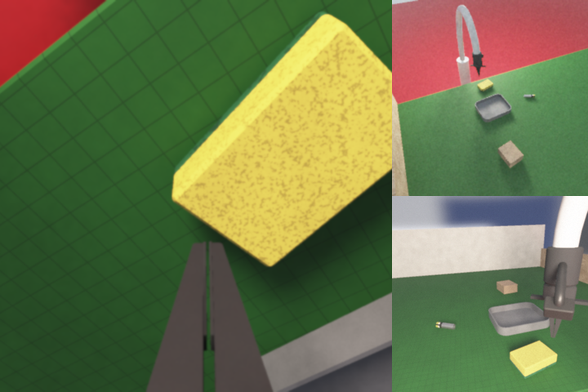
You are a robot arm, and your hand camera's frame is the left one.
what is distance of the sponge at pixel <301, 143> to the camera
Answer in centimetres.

16.1

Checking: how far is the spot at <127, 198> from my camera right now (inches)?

8.1

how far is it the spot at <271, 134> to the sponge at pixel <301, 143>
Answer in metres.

0.013

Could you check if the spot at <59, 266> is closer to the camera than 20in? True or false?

True.

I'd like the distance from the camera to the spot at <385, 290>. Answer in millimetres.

238

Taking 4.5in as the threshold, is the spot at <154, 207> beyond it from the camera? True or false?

True.

